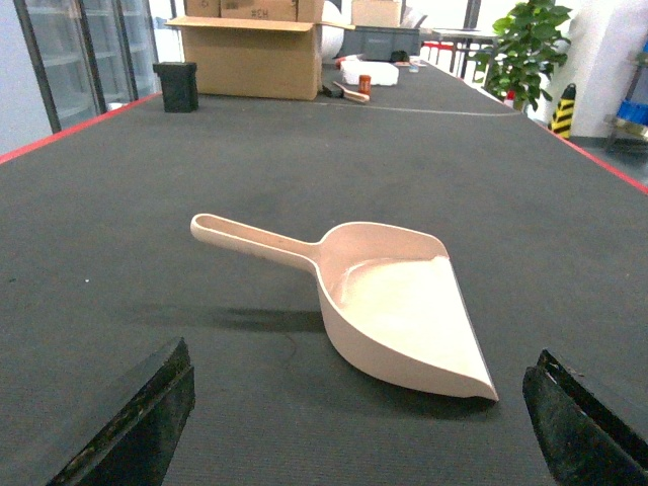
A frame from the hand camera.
<question>The spot at (562, 352) — depth?
[a] 0.382 metres
[b] 0.553 metres</question>
<answer>a</answer>
<question>What's the depth of the spot at (527, 389) in this frame?
[a] 0.050 metres
[b] 0.024 metres
[c] 0.103 metres</question>
<answer>c</answer>
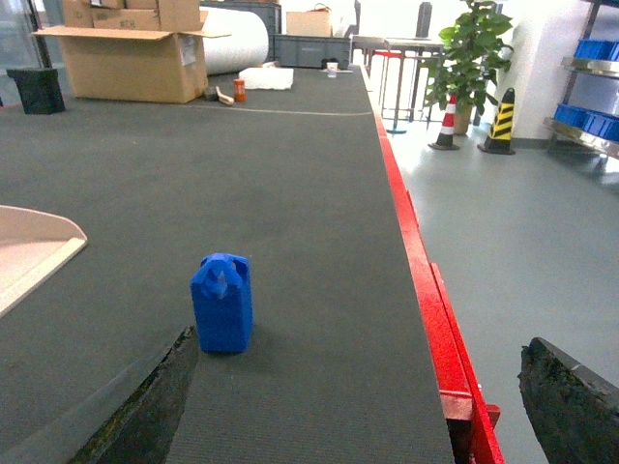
<question>The spot at (219, 352) — depth?
[a] 0.551 metres
[b] 0.378 metres
[c] 0.178 metres
[d] 0.259 metres</question>
<answer>b</answer>
<question>What's the depth of the spot at (160, 199) in this frame?
[a] 1.263 metres
[b] 2.248 metres
[c] 0.710 metres
[d] 0.399 metres</question>
<answer>c</answer>
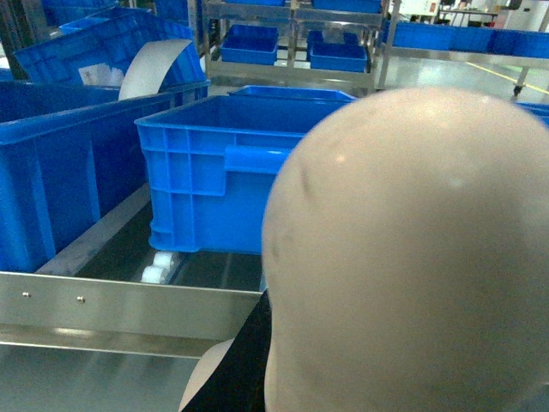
<question>The spot at (99, 201) — depth?
[a] 0.301 metres
[b] 0.728 metres
[c] 1.132 metres
[d] 0.469 metres</question>
<answer>d</answer>
<question>What's the depth of the spot at (179, 345) in this frame?
[a] 0.237 metres
[b] 0.149 metres
[c] 0.376 metres
[d] 0.597 metres</question>
<answer>c</answer>
